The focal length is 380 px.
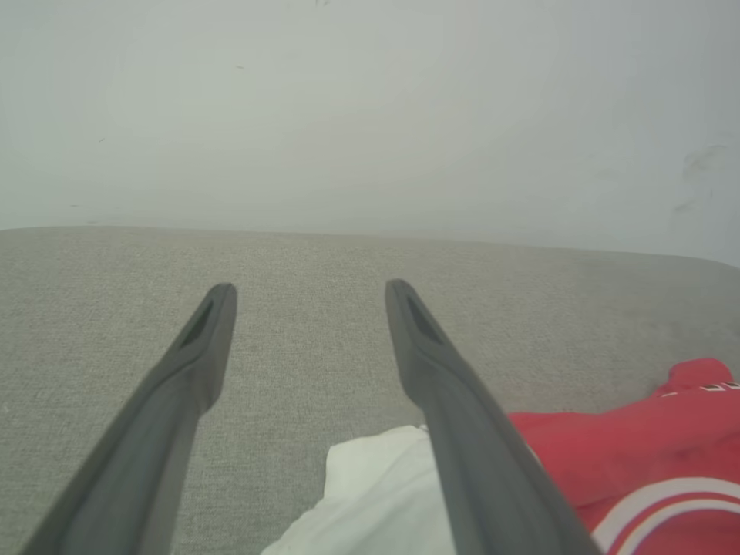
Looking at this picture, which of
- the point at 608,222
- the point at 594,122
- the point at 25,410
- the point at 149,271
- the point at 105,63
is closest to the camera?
the point at 25,410

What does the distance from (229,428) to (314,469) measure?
5.5 centimetres

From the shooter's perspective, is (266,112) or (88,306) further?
(266,112)

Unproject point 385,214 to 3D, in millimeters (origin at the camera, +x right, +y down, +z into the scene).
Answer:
(27, -112, 675)

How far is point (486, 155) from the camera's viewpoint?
65.0 centimetres

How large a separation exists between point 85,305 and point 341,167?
43.0 centimetres

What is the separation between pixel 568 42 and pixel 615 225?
37.8cm

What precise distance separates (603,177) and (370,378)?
67.1 cm

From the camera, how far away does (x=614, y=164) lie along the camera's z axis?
28.01 inches

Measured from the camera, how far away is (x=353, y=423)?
0.233 metres

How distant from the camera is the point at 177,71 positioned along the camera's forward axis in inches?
19.20

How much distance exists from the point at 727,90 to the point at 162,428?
962 millimetres

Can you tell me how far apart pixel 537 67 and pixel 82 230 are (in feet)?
2.199

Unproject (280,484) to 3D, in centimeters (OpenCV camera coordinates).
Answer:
(-4.7, 10.9, 19.6)

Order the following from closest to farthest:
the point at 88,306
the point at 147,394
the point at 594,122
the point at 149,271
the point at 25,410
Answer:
1. the point at 147,394
2. the point at 25,410
3. the point at 88,306
4. the point at 149,271
5. the point at 594,122

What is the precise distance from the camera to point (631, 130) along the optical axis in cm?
68.0

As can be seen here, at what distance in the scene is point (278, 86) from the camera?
52.6 cm

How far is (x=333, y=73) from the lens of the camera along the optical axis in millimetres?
532

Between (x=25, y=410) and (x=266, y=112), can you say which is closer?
(x=25, y=410)

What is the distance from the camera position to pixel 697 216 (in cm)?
82.3

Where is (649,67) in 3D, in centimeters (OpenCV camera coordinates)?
(44.6, -33.6, 62.2)

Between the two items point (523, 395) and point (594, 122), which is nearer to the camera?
point (523, 395)

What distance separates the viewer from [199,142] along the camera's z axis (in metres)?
0.545
